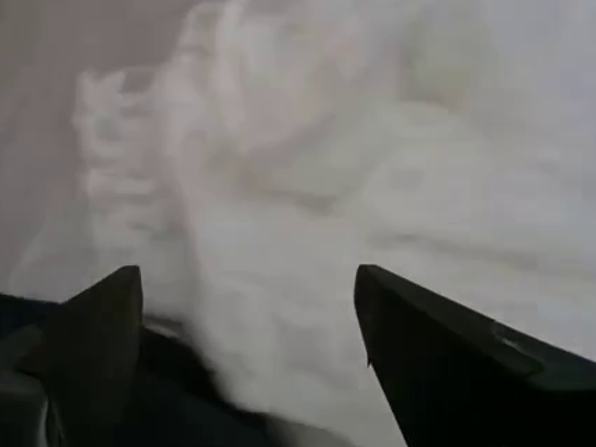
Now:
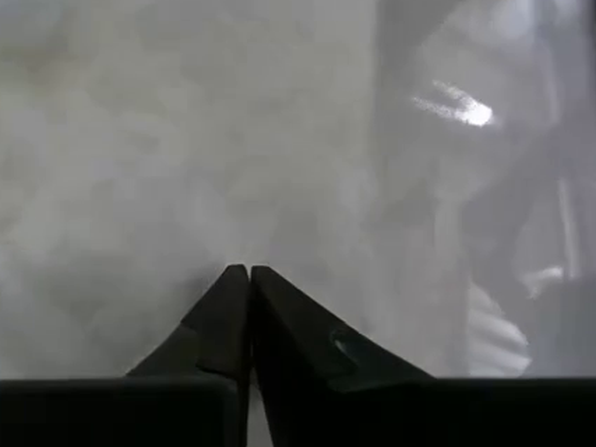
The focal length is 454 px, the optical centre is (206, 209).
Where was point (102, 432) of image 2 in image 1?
on the gripper
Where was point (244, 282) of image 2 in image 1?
on the gripper
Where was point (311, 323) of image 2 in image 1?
on the gripper
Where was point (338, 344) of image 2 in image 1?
on the gripper
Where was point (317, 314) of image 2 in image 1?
on the gripper
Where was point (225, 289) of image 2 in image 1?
on the gripper
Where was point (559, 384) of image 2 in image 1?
on the gripper
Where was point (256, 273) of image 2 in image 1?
on the gripper
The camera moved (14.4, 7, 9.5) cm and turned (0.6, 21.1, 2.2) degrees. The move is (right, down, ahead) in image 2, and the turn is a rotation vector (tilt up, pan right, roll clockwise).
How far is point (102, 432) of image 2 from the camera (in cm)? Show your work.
Match in image 1: it moves with the camera, so can't triangulate
Depth ≈ 3.6 cm
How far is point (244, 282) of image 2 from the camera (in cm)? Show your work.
Match in image 1: it moves with the camera, so can't triangulate
Depth ≈ 9.6 cm
